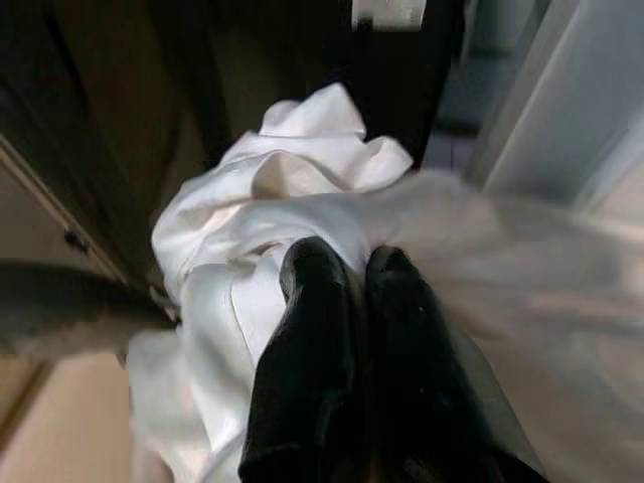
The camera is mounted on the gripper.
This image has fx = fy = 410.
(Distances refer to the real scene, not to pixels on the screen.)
[request] Find the distance between the point at (279, 176) and the point at (307, 258). Tell me briefly.
[reply] 77 millimeters or so.
[request] If you measured straight from the point at (365, 15) to the point at (426, 304) with a ruler, what would you get? Tell me briefly.
[reply] That's roughly 381 millimeters.
[request] The point at (275, 357) and the point at (255, 190): which of them is farther from the lens? Tell me briefly.
[reply] The point at (255, 190) is the farther one.
[request] Between the point at (275, 357) and the point at (227, 384), how far is it? Tell me briefly.
[reply] The distance is about 55 millimeters.
[request] Is the point at (279, 176) more in the foreground than the point at (365, 15)? (Y/N)
[reply] Y
[request] does the point at (227, 384) exceed 180 millimeters in distance from the camera
(Y/N)
[reply] N
[request] Let me know the depth of the point at (307, 258). Tell me briefly.
[reply] Looks like 84 millimeters.
